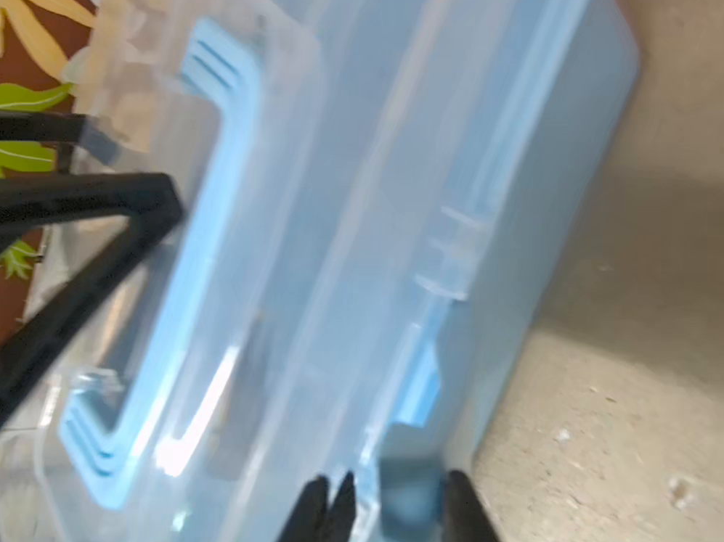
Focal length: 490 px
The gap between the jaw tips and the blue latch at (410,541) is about 8 mm.
